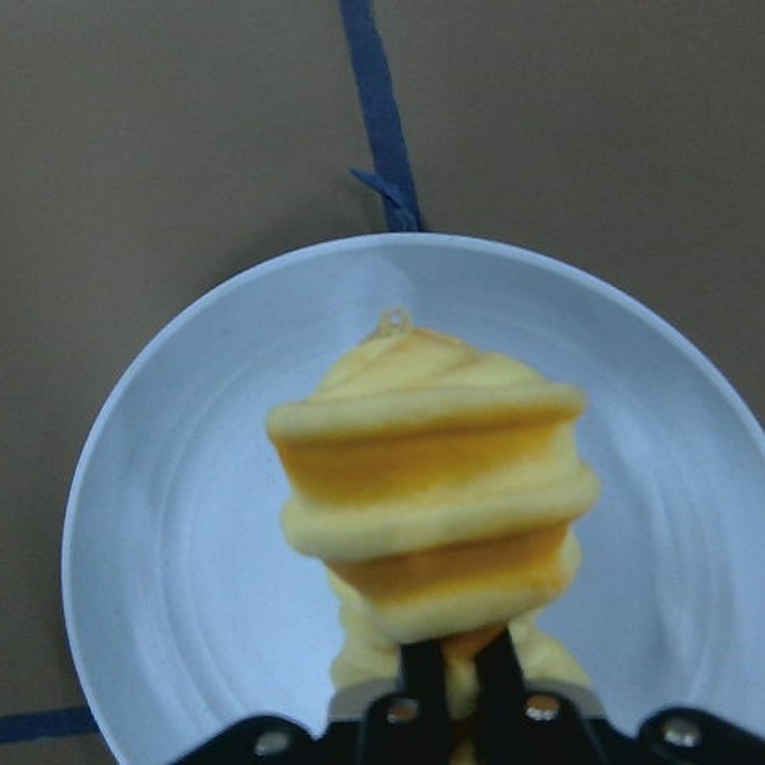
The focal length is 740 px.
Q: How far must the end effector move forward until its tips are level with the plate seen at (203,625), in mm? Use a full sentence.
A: In the pointing direction, the distance still to close between the jaws and the plate seen at (203,625) is 71 millimetres.
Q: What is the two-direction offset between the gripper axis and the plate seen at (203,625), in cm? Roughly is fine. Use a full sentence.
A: The sideways and vertical offset from the gripper's axis to the plate seen at (203,625) is 7 centimetres to the left and 3 centimetres down.
